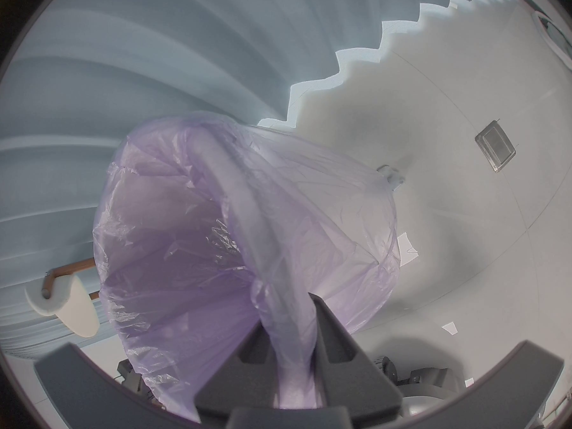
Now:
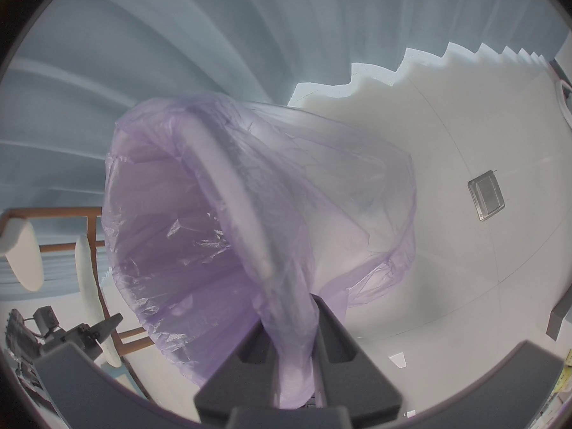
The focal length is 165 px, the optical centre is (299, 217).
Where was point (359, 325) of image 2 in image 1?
[402, 295]
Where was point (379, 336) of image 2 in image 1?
[423, 303]
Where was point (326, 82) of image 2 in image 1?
[317, 77]
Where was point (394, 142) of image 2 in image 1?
[396, 116]
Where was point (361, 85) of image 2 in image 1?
[350, 70]
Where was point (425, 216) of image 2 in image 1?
[442, 180]
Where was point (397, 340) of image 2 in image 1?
[441, 303]
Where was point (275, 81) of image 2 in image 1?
[271, 91]
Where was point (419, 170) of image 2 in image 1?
[426, 137]
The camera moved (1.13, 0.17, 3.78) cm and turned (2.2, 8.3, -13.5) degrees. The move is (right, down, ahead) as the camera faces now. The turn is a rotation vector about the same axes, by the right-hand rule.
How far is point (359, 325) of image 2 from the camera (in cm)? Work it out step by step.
Same point in image 1: (402, 295)
Lens distortion: too large to triangulate
Estimated depth ≈ 41.1 cm
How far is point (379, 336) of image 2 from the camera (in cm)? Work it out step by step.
Same point in image 1: (423, 303)
Lens distortion: too large to triangulate
Estimated depth ≈ 38.9 cm
